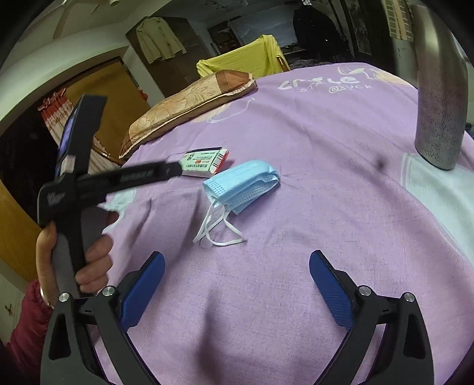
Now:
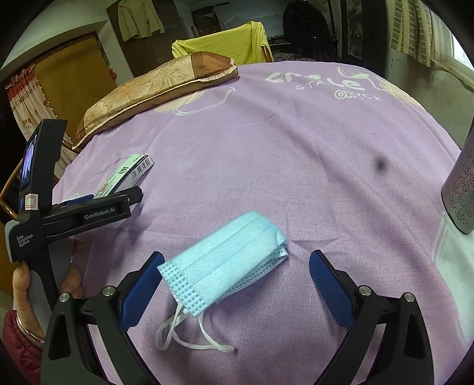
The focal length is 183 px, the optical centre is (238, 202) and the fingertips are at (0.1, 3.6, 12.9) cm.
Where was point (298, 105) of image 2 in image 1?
[299, 104]
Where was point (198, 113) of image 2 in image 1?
[227, 119]
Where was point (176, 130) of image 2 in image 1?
[212, 132]
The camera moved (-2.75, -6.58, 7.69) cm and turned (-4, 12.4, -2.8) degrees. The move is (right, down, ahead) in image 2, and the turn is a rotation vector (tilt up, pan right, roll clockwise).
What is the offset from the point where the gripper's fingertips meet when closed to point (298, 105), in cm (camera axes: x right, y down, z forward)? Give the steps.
In image 1: (299, 104)
Lens distortion: too large to triangulate
Depth by eye ≈ 22.9 cm
Right of the camera ≈ 8.7 cm
Down from the camera ≈ -14.1 cm
From the fingertips = (right, down, depth) − fingertips = (8.7, -14.1, 22.9) − (0.1, 3.6, 12.9) = (8.6, -17.7, 10.0) cm
Would the fingertips close on that exact spot? no
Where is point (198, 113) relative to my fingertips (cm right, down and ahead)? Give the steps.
In image 1: (227, 119)
Lens distortion: too large to triangulate
Depth by eye ≈ 29.1 cm
Right of the camera ≈ -7.2 cm
Down from the camera ≈ -15.8 cm
From the fingertips = (right, down, depth) − fingertips = (-7.2, -15.8, 29.1) − (0.1, 3.6, 12.9) = (-7.3, -19.4, 16.2) cm
Would the fingertips close on that exact spot? no
